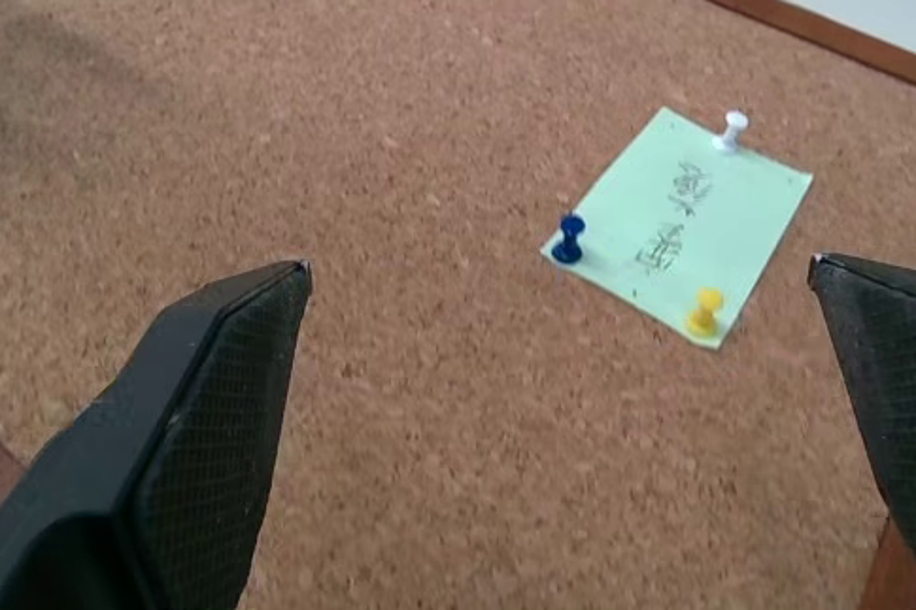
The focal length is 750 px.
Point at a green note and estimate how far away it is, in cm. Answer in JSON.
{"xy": [682, 216], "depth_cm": 20.5}
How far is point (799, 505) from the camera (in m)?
0.153
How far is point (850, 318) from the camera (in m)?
0.091
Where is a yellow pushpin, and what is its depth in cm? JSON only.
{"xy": [699, 320], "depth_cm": 17.8}
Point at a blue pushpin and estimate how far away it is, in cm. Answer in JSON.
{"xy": [565, 252], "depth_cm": 19.1}
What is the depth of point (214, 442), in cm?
7.0
